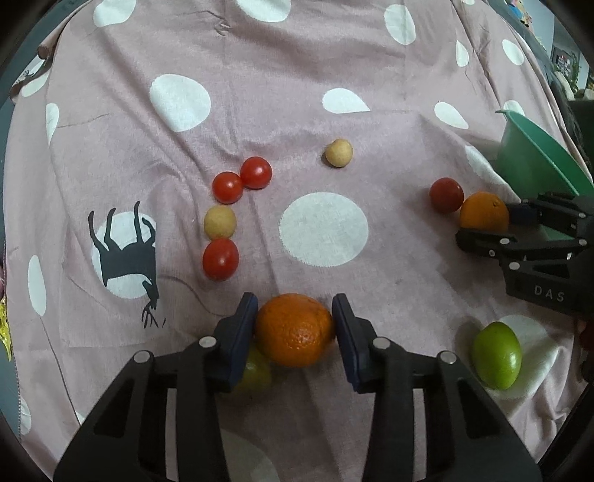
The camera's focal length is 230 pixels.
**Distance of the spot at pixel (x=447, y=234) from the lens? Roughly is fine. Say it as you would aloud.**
Sixteen centimetres.

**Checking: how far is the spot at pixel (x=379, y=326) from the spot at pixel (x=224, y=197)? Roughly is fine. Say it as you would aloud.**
Sixteen centimetres.

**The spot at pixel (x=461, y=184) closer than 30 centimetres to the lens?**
Yes.

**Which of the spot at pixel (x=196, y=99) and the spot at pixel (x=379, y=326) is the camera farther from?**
The spot at pixel (x=196, y=99).

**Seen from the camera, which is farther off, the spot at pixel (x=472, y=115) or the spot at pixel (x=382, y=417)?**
The spot at pixel (x=472, y=115).

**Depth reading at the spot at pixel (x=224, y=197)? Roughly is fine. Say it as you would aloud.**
Nineteen centimetres.

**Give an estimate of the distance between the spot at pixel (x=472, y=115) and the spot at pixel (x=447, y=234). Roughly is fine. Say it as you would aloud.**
Thirty-three centimetres.

